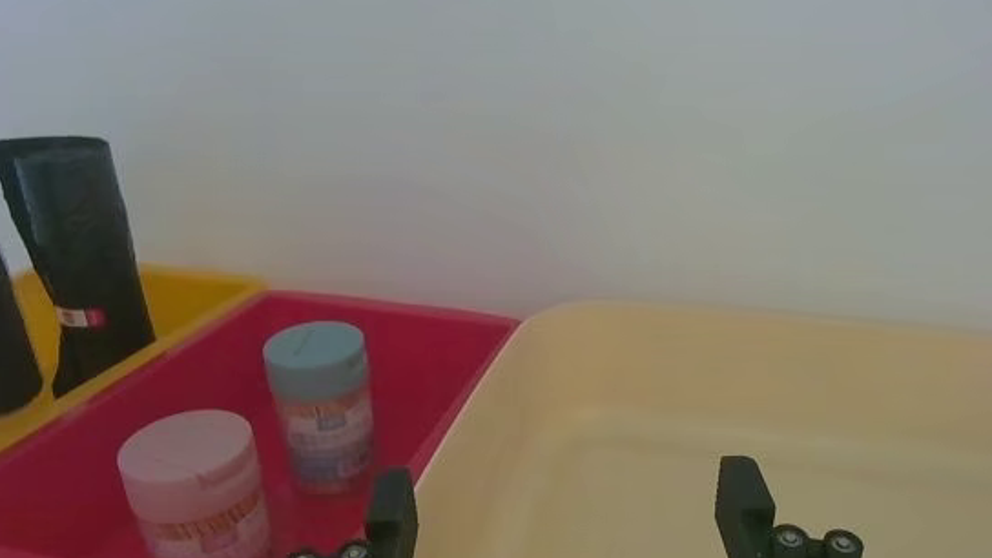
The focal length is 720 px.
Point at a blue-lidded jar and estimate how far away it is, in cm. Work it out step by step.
Position in the image: (318, 361)
Edge pixels: (309, 322), (338, 493)
Apparent span = √((338 − 309)² + (493 − 322)²) = 173 px
Real span ≈ 9.0 cm
Distance from the camera = focal length × real span ÷ apparent span = 720 × 9.0 ÷ 173 = 37.5 cm
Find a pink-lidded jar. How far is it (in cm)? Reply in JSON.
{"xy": [192, 476], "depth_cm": 26.4}
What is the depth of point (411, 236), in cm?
45.8
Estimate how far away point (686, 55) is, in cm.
35.4
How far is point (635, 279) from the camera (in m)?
0.422
